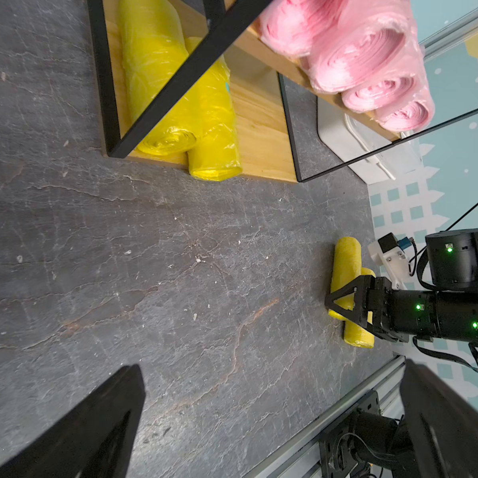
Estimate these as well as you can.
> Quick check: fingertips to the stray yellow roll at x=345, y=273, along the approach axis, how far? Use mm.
roughly 310 millimetres
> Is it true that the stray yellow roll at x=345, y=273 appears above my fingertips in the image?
yes
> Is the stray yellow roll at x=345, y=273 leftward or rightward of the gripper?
right
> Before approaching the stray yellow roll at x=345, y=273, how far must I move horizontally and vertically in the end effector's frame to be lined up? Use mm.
right 131 millimetres, then down 173 millimetres
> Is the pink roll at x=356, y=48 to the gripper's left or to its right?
right
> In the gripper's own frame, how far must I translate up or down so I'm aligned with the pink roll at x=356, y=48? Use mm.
up 108 millimetres
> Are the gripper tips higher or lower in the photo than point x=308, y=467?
higher
